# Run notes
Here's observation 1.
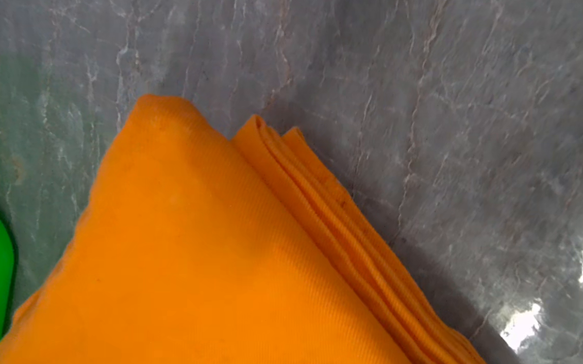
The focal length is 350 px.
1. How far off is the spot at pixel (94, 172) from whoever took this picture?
Close to 245 millimeters.
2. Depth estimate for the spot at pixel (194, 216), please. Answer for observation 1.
145 millimeters or so.
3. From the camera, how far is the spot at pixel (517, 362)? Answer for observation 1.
128 millimeters, roughly.
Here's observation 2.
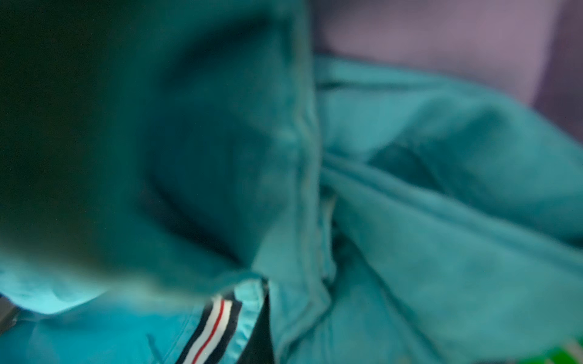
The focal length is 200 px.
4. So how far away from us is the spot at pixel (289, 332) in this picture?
It's 72 millimeters away.
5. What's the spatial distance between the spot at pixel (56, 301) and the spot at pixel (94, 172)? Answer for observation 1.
Roughly 77 millimeters.
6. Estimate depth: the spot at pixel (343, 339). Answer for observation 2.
It's roughly 74 millimeters from the lens.
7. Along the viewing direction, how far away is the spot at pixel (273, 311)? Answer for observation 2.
It's about 75 millimeters away.
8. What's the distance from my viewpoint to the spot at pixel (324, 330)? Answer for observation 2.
67 millimeters, roughly.
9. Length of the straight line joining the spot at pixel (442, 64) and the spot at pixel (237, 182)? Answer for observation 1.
Around 89 millimeters.
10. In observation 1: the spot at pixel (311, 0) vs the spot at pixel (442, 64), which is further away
The spot at pixel (311, 0) is farther.
